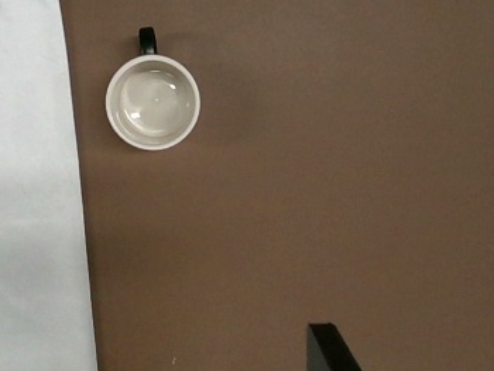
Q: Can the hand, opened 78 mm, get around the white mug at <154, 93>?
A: No.
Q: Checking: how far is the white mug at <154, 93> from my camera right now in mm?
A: ~626 mm.
